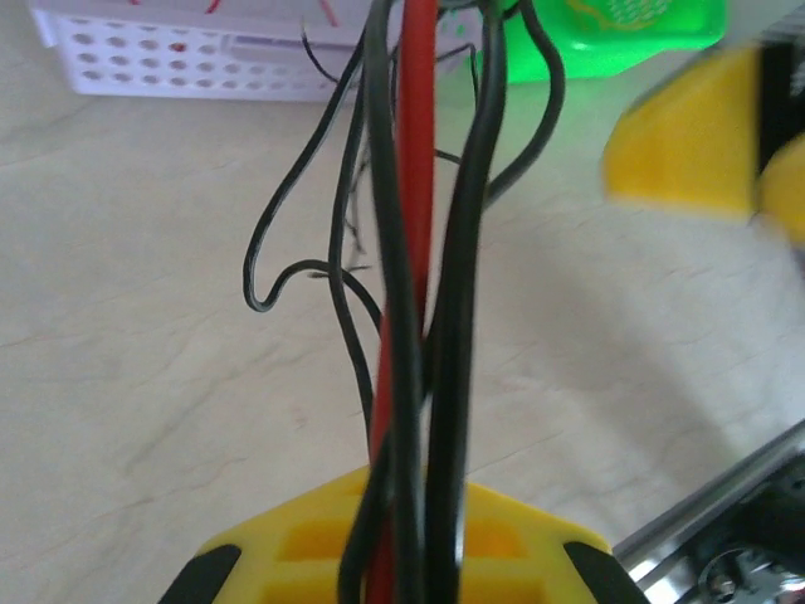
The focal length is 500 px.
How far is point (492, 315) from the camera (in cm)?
37.0
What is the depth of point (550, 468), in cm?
35.8
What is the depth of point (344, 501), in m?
0.075
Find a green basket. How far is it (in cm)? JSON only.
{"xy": [601, 37], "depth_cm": 34.7}
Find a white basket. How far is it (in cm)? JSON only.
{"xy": [183, 49], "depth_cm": 26.3}
